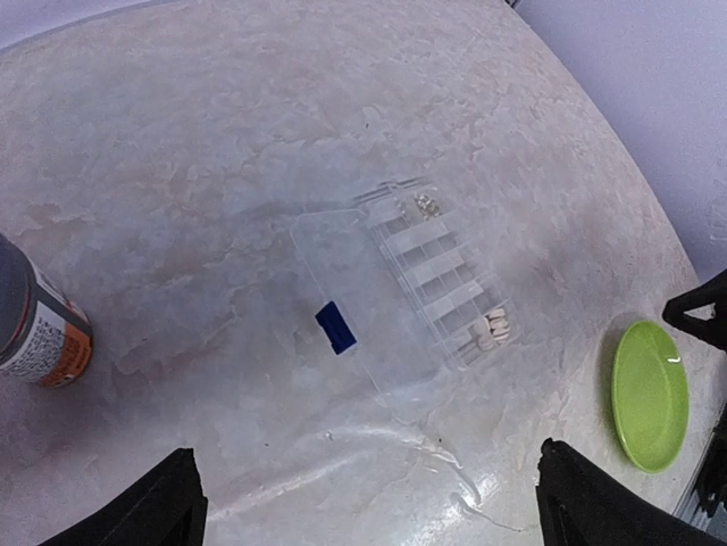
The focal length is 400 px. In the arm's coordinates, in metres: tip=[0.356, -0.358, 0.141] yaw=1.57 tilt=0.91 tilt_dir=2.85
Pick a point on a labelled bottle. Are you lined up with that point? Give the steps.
Labelled bottle: at (47, 332)
Spot straight below the gripper: (290, 452)
Error right in the image: about -0.117 m
Error up in the image: about 0.041 m
Image right, in the arm's axes = (cos(yaw), sin(yaw)) = (cos(1.57), sin(1.57)) = (0.001, 1.000)
Image up, in the arm's axes = (-sin(yaw), cos(yaw)) = (-1.000, 0.001)
Move = error right * image right + error up * image up = -0.117 * (0.001, 1.000) + 0.041 * (-1.000, 0.001) = (-0.041, -0.117) m
Goal = tip + move = (0.356, -0.358) + (-0.041, -0.117) = (0.315, -0.475) m
Distance to move = sqrt((-0.041)^2 + (-0.117)^2) = 0.124 m
Lined up (within 0.02 m)? 0.124 >= 0.02, so no
